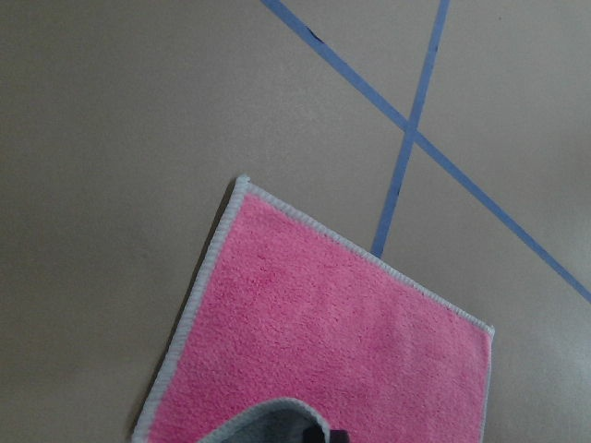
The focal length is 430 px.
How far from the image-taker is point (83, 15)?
188 millimetres

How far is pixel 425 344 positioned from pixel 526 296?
0.150 metres

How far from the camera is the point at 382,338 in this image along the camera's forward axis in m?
0.263

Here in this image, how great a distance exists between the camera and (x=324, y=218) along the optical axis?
0.827ft

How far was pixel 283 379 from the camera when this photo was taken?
220mm

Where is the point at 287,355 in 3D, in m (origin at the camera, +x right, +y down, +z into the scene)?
(-0.004, 0.069, 0.223)

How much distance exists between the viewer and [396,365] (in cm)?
26.7

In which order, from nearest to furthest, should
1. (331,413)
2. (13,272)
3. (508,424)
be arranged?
(13,272) < (331,413) < (508,424)

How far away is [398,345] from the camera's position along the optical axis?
0.270 metres

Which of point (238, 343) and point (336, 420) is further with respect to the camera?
point (336, 420)

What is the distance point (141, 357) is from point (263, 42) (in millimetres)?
177

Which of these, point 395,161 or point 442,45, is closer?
point 395,161

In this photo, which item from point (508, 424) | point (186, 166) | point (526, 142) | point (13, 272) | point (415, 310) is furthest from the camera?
point (526, 142)

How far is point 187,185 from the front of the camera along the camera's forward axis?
8.16 inches

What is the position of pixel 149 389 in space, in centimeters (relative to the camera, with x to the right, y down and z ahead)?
(-6.4, 7.3, 18.7)

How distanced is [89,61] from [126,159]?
0.148 ft

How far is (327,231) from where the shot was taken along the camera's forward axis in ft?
0.817

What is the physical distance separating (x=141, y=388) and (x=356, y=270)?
0.134 m

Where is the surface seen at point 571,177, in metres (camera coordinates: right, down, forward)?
(0.296, -0.049, 0.459)

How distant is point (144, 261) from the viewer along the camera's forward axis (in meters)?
0.192

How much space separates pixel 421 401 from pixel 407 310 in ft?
0.193

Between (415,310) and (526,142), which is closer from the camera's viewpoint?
(415,310)

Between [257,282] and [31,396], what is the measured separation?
0.343 ft
